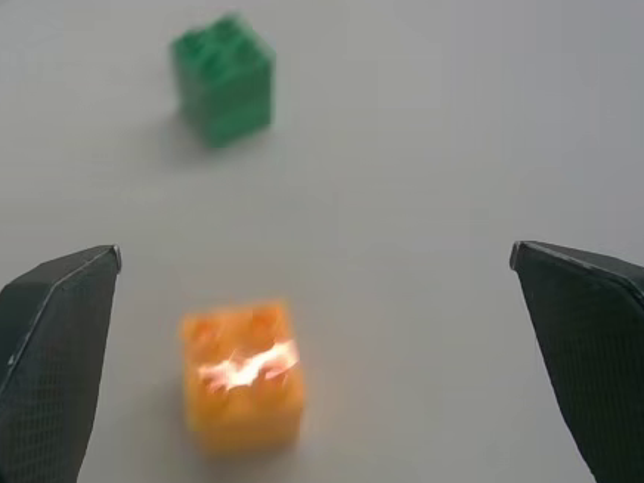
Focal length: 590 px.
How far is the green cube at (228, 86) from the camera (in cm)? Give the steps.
Physical size ≈ 4.6 cm
Edge pixels: (206, 29), (247, 133)
Apparent size = √((247 − 206)² + (133 − 29)²) = 112 px
Distance from the camera = focal length × physical size / apparent size = 590 × 4.6 / 112 = 24.2 cm
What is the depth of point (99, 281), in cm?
9.2
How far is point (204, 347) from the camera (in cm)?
16.2
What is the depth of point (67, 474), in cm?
7.4
